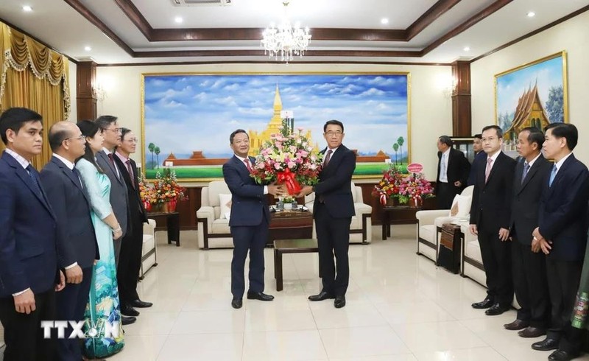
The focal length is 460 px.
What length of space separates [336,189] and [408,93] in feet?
20.1

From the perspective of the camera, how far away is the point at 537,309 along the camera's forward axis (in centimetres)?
375

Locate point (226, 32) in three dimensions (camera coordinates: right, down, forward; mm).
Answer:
(-1238, -2684, 8352)

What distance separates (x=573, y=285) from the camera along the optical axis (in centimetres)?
333

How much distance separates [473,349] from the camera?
11.7 feet

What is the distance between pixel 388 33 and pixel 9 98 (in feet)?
20.8

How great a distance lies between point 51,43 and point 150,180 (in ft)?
10.6

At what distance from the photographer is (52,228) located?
255 cm

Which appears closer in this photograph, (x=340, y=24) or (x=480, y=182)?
(x=480, y=182)

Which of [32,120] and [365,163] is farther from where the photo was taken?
[365,163]

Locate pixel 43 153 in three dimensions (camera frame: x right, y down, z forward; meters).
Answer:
(-3.94, -0.42, 7.20)

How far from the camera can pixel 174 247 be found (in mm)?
8055

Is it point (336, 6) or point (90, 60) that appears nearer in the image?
point (336, 6)

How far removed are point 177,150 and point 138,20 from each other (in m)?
3.04

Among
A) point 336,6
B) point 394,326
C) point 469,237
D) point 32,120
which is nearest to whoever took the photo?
point 32,120

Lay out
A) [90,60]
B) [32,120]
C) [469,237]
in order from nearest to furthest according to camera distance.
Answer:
[32,120] < [469,237] < [90,60]

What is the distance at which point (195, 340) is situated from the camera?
384 centimetres

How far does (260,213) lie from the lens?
15.3 ft

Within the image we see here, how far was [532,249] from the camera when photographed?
3.59m

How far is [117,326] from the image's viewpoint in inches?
142

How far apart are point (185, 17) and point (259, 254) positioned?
4.65m

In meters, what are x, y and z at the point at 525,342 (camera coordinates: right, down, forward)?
(1.84, 1.29, 3.65)

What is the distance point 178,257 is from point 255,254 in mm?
2806
